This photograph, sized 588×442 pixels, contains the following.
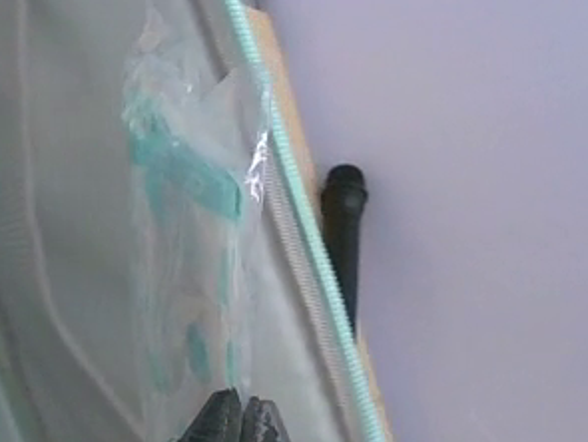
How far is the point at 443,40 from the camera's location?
801 mm

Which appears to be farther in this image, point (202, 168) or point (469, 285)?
point (469, 285)

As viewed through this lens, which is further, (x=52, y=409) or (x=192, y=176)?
(x=52, y=409)

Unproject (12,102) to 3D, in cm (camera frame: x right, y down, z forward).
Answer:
(-10.4, -4.3, 28.8)

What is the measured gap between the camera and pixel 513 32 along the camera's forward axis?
0.763 meters

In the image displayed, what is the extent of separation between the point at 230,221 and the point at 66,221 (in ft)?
0.448

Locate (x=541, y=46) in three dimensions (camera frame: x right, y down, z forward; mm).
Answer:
(233, -163, 748)

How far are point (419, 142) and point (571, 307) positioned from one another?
22.6cm

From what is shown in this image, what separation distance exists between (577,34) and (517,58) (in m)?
0.058

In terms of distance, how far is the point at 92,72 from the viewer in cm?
24.8

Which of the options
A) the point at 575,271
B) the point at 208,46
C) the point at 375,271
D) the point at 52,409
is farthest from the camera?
the point at 375,271

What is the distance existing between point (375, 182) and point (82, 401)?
57.1 centimetres

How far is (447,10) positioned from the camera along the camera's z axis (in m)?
0.800

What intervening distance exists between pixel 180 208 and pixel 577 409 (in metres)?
0.646

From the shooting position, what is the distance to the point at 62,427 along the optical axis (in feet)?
1.097

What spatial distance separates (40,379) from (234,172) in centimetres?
21.9

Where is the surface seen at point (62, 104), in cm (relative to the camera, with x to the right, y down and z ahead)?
(-7.8, -3.9, 26.5)

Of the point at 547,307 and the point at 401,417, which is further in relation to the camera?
the point at 401,417

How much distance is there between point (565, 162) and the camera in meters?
0.734

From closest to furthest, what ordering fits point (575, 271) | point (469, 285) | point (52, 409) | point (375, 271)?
point (52, 409) → point (575, 271) → point (469, 285) → point (375, 271)

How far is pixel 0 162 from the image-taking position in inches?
12.14

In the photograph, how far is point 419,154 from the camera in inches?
32.05

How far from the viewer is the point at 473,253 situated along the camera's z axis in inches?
30.72
